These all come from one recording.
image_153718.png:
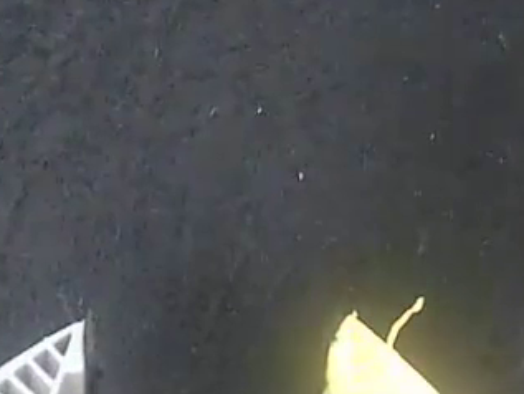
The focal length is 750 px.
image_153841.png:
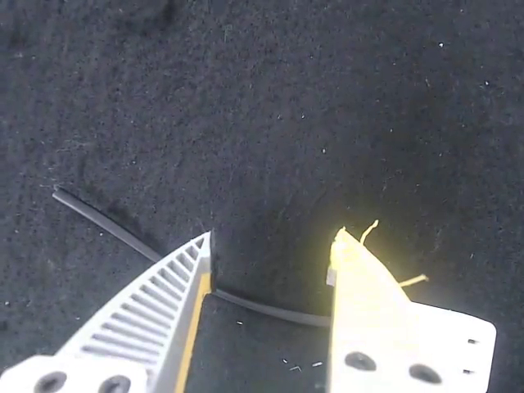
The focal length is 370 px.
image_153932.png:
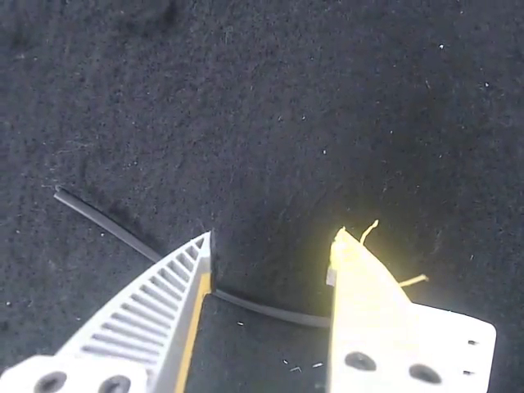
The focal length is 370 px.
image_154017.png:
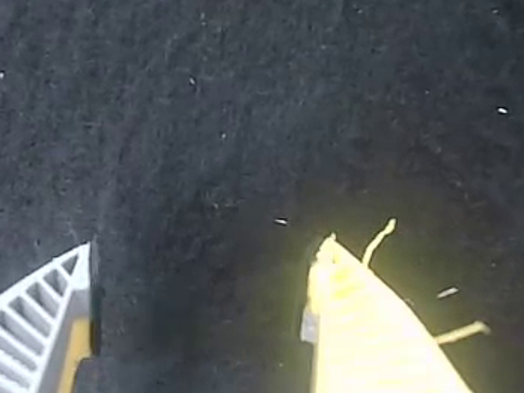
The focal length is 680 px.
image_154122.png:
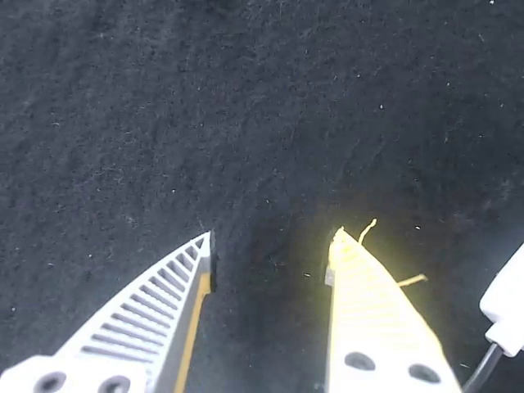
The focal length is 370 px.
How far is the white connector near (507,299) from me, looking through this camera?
5.9 inches

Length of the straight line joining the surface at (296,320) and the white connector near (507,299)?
3.4 inches

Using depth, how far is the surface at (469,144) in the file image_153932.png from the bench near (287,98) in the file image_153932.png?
3.5 inches

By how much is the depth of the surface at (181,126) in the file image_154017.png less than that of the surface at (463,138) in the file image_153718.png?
1.6 inches

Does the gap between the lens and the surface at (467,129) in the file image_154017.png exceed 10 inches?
no

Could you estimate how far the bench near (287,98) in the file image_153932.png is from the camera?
6.5 inches

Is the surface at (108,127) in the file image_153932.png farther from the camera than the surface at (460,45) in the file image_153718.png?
no

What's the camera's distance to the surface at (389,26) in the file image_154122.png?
6.9 inches

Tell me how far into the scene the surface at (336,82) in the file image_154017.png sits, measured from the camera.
5.9 inches

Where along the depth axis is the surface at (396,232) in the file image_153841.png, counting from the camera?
6.6 inches

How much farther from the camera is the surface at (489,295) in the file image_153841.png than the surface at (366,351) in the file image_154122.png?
3.6 inches

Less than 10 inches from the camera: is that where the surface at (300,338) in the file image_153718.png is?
yes

